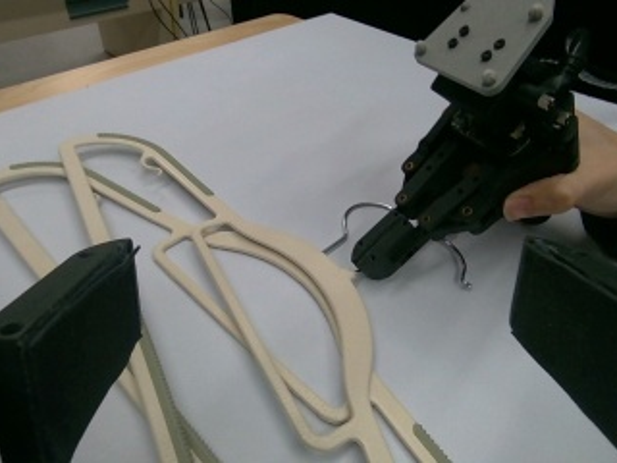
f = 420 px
Q: what's the real distance the spot at column 238, row 427 to the spot at column 137, row 81
I need it in millimetres.
A: 368 mm.
Q: What's the as-the-crow-flies distance from the spot at column 107, row 253 to the spot at column 247, row 207 in millimetres?
A: 215 mm.
Q: Tell me which of the spot at column 238, row 427 and the spot at column 170, row 298 is more distant from the lens.
A: The spot at column 170, row 298.
Q: What's the depth to the spot at column 137, row 81 in millimetres?
A: 420 mm.
Q: Find the distance between the spot at column 108, row 379 and the spot at column 334, row 421. I need it in millimetres.
A: 137 mm.
Q: What's the distance from my viewpoint to the spot at column 108, row 379 in millimetres?
A: 79 mm.
Q: Camera distance of the spot at column 107, row 253 in millimetres?
A: 82 mm.
Q: From the camera's point of view, is the spot at column 334, row 421 more than 400 mm away?
A: No.
